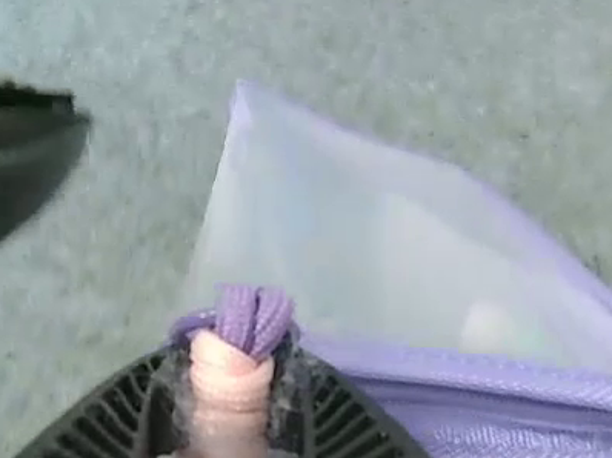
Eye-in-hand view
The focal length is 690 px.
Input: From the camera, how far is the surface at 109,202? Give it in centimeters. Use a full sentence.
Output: In this image, the depth of the surface at 109,202 is roughly 34.2 cm.
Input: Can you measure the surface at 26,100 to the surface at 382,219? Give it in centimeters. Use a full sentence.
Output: A straight line from the surface at 26,100 to the surface at 382,219 would be 17.9 cm long.
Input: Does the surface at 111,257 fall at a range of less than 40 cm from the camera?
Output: yes
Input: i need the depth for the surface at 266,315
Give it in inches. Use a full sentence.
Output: The camera is separated from the surface at 266,315 by 5.0 in.
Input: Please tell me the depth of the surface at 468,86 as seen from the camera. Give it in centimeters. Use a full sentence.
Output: Looking through the camera, the surface at 468,86 is about 39.8 cm away.
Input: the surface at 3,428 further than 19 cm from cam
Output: yes
